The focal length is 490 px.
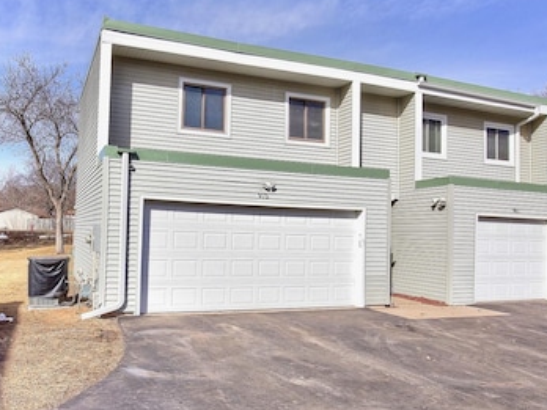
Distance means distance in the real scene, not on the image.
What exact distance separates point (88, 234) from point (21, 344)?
503 cm

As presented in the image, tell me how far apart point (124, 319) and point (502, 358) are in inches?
246

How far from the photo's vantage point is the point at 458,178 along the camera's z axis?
13.0m

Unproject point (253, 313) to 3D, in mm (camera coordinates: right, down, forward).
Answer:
(-445, 2278, 10239)

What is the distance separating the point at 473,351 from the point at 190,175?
19.1 ft

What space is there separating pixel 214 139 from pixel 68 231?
4171cm

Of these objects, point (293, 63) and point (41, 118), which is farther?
point (41, 118)

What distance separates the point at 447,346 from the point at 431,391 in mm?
2666

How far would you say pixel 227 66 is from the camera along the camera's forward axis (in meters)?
12.2

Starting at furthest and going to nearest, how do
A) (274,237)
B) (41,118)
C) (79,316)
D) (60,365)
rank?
1. (41,118)
2. (274,237)
3. (79,316)
4. (60,365)

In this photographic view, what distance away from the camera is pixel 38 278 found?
10.1 m

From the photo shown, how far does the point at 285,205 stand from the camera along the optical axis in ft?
35.5

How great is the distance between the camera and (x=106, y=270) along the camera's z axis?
896 centimetres

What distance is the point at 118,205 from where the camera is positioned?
9.10 metres

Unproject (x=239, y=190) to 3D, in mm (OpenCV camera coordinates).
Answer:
(-745, -296, 10274)

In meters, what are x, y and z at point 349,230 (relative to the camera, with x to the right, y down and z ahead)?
(1.71, 0.60, 11.88)

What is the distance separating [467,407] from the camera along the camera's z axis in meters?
5.55

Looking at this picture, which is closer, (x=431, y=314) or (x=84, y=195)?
(x=431, y=314)

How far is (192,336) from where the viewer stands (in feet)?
26.0

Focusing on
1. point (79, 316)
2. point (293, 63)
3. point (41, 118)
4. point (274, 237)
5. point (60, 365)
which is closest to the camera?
point (60, 365)

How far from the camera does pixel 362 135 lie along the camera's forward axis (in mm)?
14489

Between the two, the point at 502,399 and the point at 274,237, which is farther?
the point at 274,237

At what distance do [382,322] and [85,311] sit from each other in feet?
19.7
